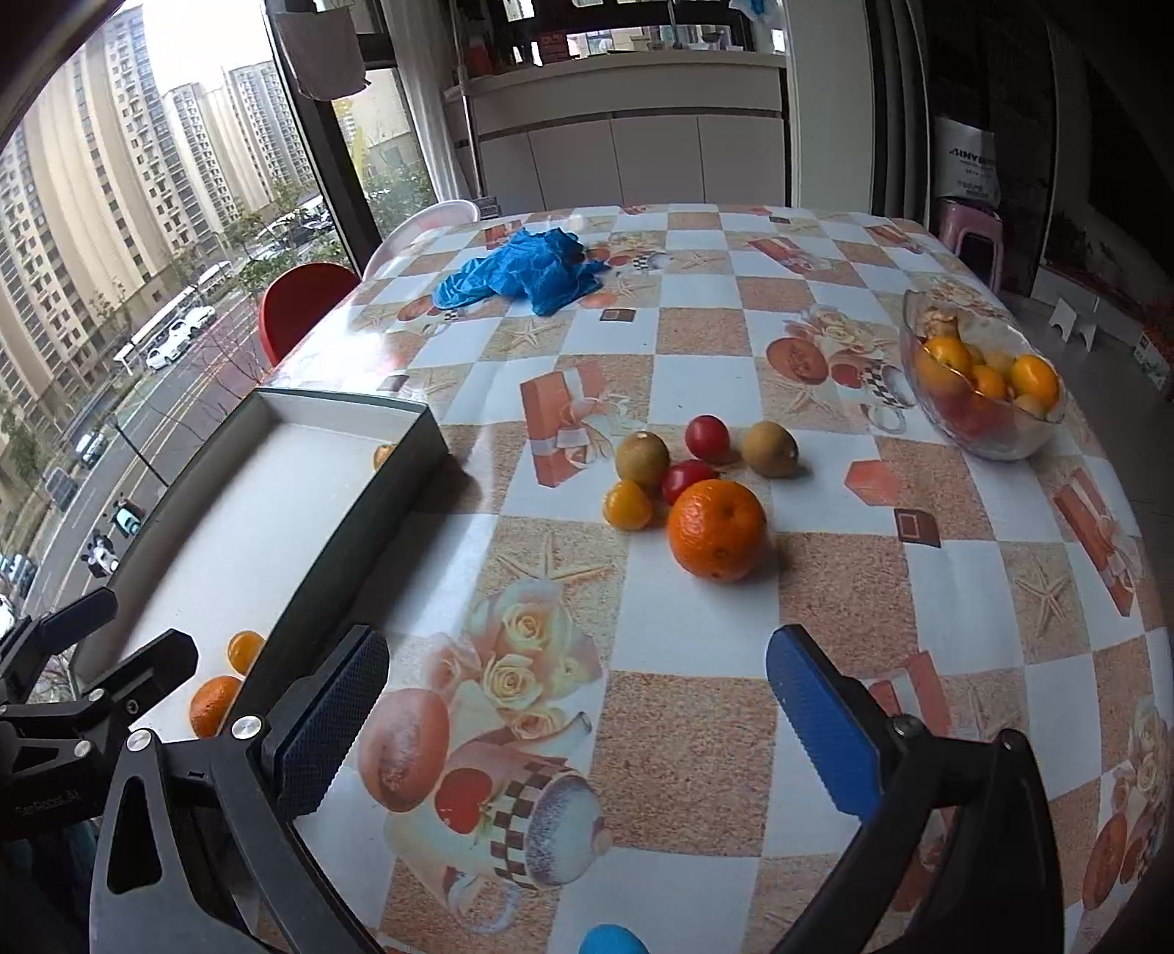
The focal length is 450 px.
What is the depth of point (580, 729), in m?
0.148
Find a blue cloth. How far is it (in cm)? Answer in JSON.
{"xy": [544, 266], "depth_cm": 34.4}
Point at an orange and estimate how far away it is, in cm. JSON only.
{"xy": [715, 521], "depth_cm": 15.5}
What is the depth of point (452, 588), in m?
0.194
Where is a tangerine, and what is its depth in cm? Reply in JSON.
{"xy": [246, 643], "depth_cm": 16.7}
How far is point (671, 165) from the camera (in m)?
1.181
